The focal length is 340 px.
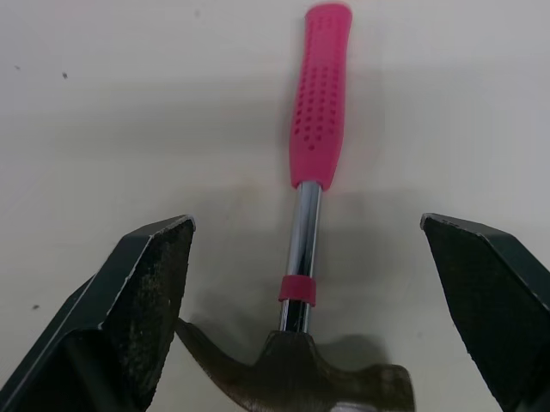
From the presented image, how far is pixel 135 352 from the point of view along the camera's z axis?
62 mm

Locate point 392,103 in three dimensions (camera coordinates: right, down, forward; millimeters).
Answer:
(52, -46, 152)

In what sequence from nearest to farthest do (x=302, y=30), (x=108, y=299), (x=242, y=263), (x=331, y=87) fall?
(x=108, y=299), (x=242, y=263), (x=331, y=87), (x=302, y=30)

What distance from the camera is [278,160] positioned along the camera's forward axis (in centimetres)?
14.2

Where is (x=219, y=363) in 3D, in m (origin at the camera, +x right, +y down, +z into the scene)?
(-0.017, 0.046, 0.097)

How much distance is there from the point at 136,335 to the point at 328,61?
13.7 centimetres

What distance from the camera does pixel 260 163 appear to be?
142mm

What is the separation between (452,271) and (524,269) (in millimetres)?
22

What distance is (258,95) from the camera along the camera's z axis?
0.525 feet

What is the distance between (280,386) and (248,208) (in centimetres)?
6.6

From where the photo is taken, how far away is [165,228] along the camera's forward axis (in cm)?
8.0

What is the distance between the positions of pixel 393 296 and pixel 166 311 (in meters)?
0.074

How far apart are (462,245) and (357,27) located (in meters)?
0.142

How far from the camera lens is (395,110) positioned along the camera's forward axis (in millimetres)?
150

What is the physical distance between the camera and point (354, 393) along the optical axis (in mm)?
89

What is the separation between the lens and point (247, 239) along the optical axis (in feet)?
0.414

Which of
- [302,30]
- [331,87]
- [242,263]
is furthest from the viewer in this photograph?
[302,30]

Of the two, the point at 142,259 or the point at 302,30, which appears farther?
the point at 302,30

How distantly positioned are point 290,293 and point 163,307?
4.7cm

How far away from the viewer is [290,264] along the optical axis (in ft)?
0.385

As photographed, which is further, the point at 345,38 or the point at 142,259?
the point at 345,38

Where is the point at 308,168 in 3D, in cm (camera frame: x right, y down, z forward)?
(1.2, -1.4, 13.3)

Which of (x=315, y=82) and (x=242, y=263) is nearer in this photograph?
(x=242, y=263)
